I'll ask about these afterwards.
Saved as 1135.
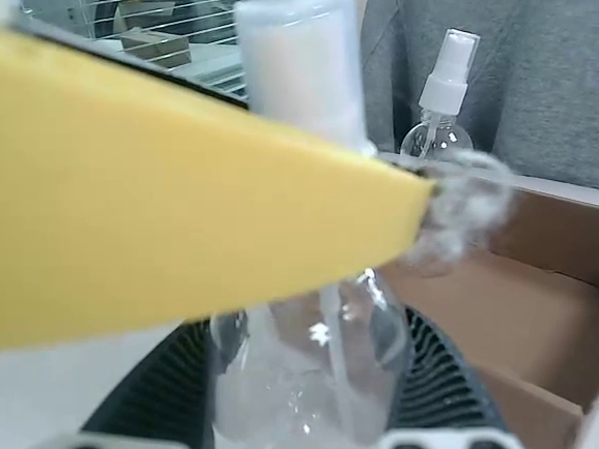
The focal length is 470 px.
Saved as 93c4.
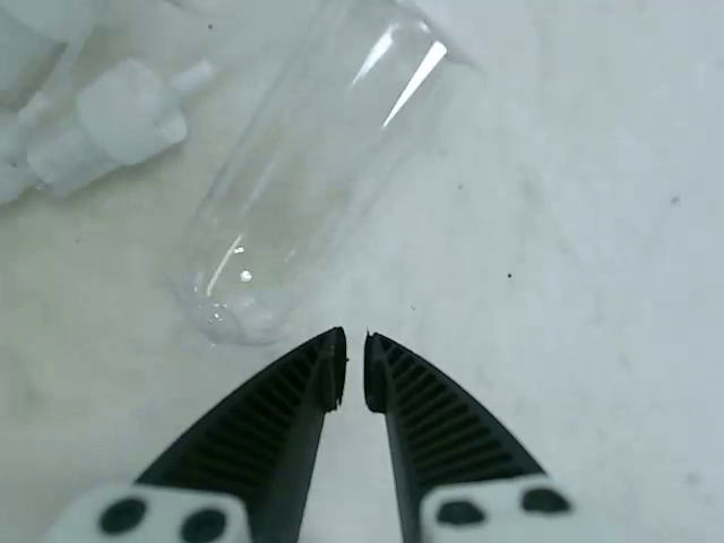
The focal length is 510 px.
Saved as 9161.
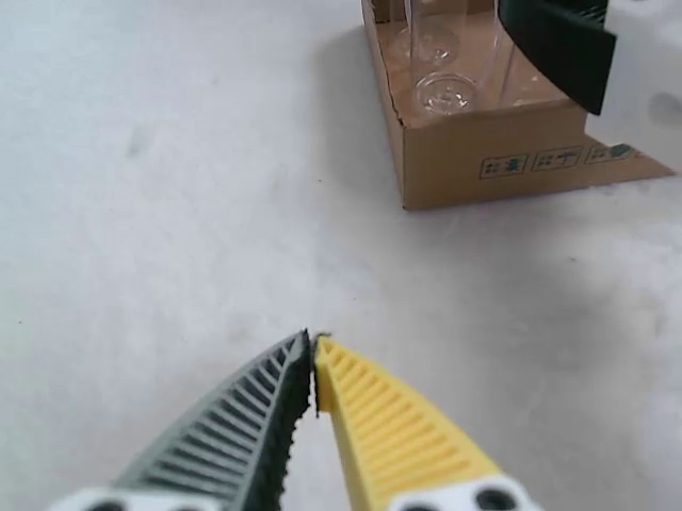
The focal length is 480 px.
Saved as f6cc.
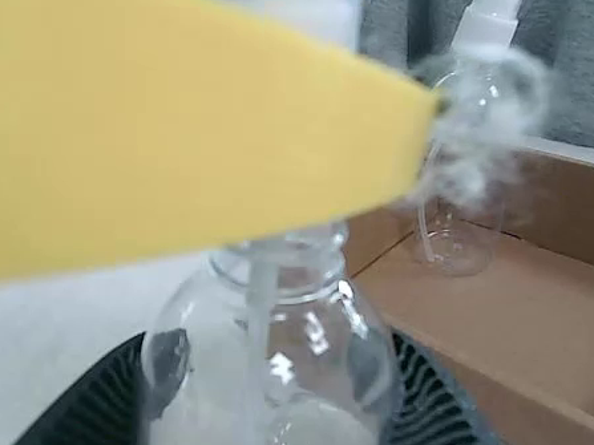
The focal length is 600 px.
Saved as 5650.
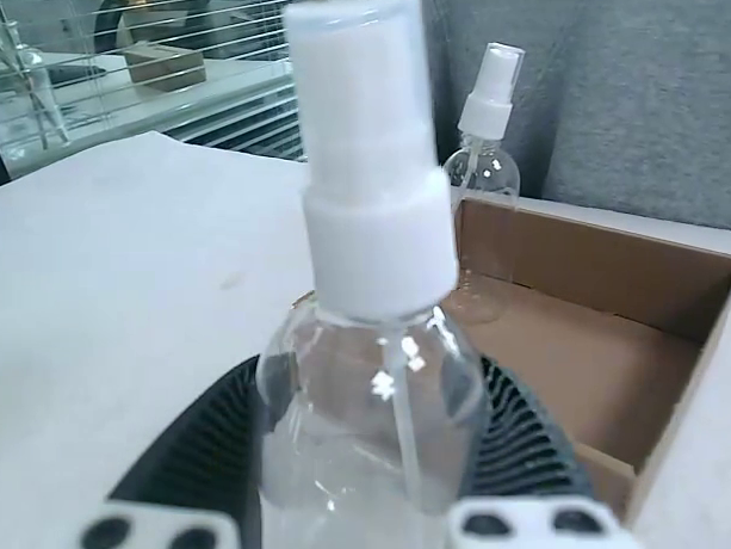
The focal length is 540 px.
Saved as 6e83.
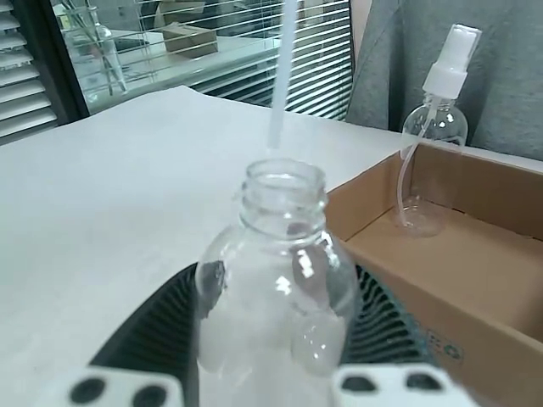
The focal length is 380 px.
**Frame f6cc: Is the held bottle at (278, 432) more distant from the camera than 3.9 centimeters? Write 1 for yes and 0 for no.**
1

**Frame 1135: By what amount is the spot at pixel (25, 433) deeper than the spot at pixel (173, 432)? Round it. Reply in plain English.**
Just about 17 centimeters.

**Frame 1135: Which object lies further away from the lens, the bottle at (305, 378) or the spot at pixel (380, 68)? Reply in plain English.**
The spot at pixel (380, 68) sits farther back.

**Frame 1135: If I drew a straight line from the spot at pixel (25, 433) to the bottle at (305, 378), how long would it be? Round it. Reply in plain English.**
Close to 22 centimeters.

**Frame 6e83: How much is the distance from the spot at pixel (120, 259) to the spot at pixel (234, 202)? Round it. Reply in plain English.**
Somewhere around 12 centimeters.

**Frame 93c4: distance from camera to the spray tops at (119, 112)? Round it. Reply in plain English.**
Estimated at 13 centimeters.

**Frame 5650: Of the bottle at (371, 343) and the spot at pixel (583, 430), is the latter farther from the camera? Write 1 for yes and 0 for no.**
1

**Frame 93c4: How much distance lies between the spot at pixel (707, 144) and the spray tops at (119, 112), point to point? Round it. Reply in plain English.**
Just about 16 centimeters.

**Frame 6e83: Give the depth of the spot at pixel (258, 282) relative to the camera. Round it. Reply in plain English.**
Somewhere near 11 centimeters.

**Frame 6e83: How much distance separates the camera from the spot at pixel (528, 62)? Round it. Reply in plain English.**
39 centimeters or so.

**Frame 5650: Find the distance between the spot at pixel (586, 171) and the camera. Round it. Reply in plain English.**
I'd estimate 45 centimeters.

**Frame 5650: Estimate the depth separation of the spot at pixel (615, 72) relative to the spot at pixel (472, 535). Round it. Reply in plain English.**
Estimated 33 centimeters.

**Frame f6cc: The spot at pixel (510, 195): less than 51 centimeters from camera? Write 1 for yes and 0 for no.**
1

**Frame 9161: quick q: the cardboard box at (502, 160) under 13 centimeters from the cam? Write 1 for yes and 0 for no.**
0

